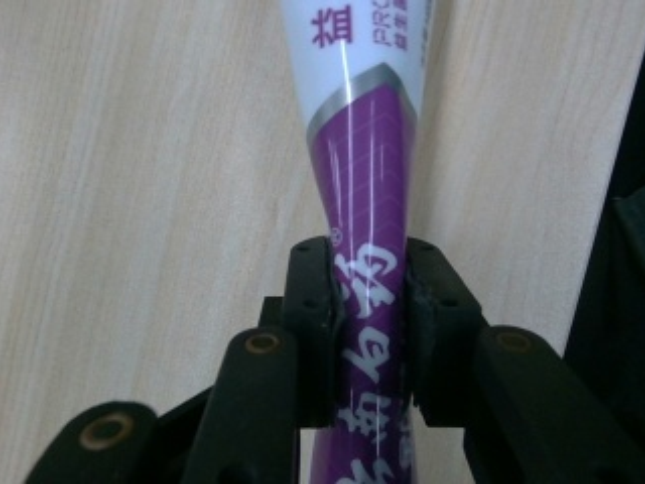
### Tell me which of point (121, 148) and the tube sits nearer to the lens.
Weighing point (121, 148) against the tube for camera distance, the nearer is the tube.

